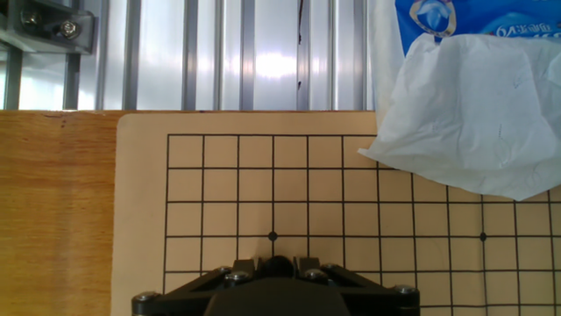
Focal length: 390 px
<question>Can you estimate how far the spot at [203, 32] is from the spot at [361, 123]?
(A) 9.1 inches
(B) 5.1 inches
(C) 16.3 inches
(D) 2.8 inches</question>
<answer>(B)</answer>
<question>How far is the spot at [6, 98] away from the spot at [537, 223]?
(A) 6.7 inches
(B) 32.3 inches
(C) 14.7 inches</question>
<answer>(C)</answer>
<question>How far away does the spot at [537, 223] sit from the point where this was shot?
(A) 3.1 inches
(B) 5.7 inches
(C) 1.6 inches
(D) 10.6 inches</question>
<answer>(D)</answer>
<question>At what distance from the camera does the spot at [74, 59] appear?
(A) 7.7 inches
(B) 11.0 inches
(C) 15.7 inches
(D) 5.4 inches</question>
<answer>(B)</answer>
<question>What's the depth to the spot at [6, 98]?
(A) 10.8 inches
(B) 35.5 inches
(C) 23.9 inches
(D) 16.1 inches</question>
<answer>(A)</answer>
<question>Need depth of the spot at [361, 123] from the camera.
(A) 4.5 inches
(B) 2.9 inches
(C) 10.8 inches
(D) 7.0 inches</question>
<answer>(C)</answer>
